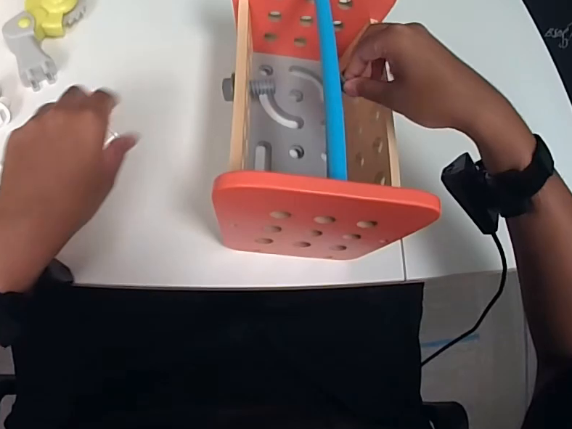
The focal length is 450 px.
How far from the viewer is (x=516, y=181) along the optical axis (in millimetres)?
314

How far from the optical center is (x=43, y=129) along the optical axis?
0.912ft

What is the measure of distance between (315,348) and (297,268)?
0.297 ft

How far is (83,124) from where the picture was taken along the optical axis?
0.946 ft

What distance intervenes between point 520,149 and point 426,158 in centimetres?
22.0

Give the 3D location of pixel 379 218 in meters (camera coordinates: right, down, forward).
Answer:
(0.073, 0.004, 0.341)

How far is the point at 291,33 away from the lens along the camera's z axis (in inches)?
18.43

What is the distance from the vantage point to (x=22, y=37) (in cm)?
41.6

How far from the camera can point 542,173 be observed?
0.300 metres

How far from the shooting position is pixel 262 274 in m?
0.423

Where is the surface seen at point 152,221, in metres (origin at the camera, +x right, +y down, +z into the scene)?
(-0.126, 0.008, 0.411)

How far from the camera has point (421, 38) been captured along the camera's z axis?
333mm

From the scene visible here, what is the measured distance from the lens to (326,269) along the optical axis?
17.40 inches

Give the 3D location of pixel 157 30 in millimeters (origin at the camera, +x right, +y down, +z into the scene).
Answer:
(-150, -227, 499)
